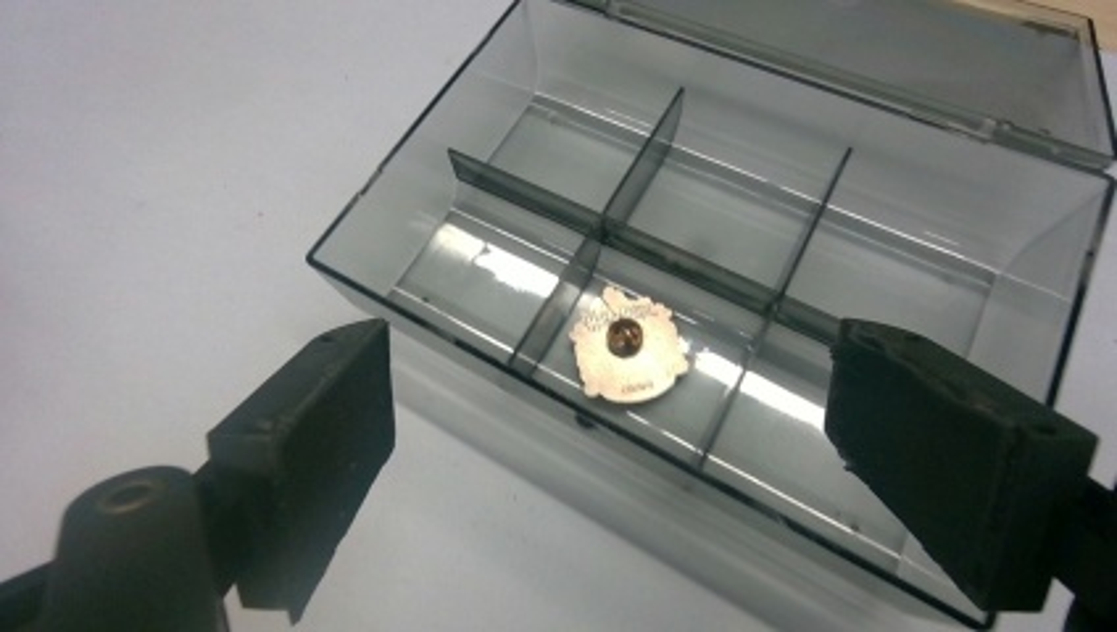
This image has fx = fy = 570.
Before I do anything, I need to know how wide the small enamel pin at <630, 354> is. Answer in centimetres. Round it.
Around 3 cm, I'd say.
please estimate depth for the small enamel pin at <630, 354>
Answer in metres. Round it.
Approximately 0.18 m.
